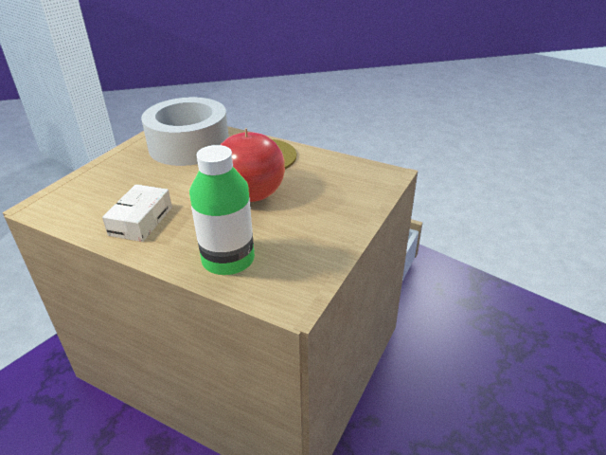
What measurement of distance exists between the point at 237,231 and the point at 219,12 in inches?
151.46

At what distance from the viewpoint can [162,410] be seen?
0.661 meters

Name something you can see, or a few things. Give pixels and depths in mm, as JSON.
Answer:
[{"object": "bottle", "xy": [222, 213], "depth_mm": 445}]

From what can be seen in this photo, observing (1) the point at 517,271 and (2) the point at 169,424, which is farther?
(1) the point at 517,271

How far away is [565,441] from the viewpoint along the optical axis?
65.6 cm

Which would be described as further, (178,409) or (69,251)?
(178,409)

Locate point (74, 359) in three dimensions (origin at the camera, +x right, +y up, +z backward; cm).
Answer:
(-32.3, -18.7, -71.3)

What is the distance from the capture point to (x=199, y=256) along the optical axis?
511 millimetres

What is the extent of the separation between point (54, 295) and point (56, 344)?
21.5 cm

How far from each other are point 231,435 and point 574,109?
12.620 feet

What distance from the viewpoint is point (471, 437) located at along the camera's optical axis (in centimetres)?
66.2

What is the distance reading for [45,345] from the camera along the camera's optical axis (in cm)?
79.4

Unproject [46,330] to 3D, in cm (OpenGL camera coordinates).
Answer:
(-103.1, -41.4, -202.9)

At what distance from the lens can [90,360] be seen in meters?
0.685

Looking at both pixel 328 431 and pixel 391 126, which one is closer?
pixel 328 431

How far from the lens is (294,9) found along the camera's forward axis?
3990 millimetres

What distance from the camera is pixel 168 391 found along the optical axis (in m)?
0.619

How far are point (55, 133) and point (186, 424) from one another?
2.774m
